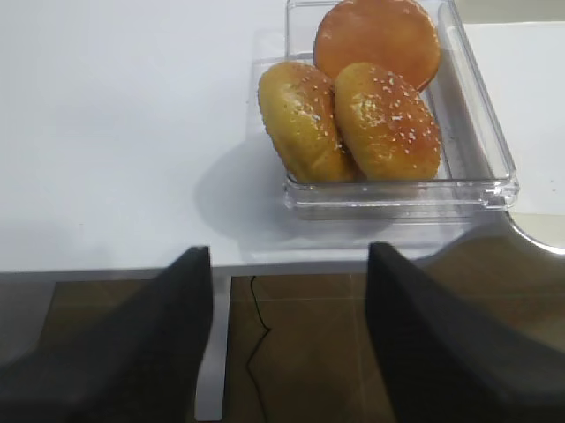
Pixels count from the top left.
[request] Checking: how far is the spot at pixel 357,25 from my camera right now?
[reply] 34.1 cm.
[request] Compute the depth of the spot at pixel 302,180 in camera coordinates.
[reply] 25.0 cm.
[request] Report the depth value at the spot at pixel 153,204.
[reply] 30.1 cm.
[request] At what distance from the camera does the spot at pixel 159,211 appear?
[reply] 29.7 cm.
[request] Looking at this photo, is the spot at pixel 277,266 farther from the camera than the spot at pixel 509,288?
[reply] No.
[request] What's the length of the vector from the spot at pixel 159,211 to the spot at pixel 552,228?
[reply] 25.6 cm.
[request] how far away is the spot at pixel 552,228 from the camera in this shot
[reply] 27.6 cm.
